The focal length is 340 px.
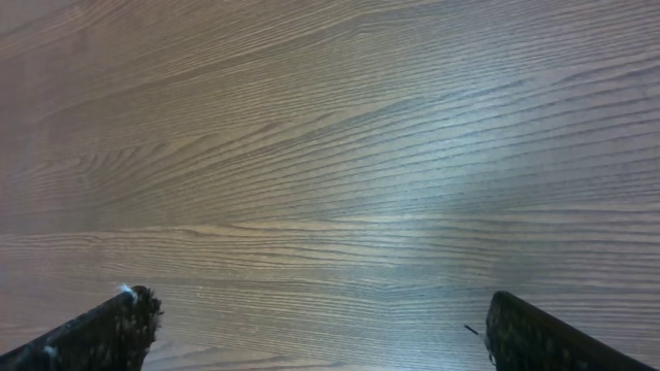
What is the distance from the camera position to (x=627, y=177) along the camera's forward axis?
28.1 cm

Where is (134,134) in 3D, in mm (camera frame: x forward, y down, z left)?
(496, -74, 287)

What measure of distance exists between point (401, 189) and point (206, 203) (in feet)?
0.844

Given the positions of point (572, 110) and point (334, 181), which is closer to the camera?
point (572, 110)

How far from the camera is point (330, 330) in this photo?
38.1 cm

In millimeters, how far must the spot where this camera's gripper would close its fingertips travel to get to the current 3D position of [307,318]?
322

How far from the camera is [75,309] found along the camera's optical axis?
0.547 metres

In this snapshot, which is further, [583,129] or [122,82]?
[122,82]

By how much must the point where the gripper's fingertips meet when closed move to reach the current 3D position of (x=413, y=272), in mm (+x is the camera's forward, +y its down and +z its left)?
(252, 57, -89)

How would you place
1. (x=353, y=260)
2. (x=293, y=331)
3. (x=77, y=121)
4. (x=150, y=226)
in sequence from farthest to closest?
(x=77, y=121)
(x=150, y=226)
(x=293, y=331)
(x=353, y=260)

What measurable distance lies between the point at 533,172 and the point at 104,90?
597 millimetres

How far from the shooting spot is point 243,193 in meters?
0.424

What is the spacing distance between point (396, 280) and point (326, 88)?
22.7cm

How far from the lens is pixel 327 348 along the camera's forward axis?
382 millimetres

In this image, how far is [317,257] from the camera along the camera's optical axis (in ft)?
1.269

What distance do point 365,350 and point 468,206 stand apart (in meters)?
0.192

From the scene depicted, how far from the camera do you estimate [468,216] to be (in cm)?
32.7

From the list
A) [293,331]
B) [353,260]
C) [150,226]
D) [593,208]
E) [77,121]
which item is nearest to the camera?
[593,208]

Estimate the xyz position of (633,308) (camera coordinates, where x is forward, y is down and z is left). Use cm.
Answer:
(28.0, 10.5, -25.8)

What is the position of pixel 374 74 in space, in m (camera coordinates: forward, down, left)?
(0.362, -0.118, -0.052)

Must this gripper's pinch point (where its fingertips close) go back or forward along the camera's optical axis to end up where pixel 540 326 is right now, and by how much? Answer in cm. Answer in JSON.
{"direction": "back", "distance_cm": 2.3}

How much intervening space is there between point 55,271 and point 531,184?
0.719 m

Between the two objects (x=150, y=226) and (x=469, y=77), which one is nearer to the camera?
(x=469, y=77)

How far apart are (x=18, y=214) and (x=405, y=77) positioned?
28.20 inches

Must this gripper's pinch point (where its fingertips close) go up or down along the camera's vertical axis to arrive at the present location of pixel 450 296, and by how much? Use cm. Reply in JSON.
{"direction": "down", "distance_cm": 7.8}

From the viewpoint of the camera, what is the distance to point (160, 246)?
0.476 m

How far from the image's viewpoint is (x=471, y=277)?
0.326 m
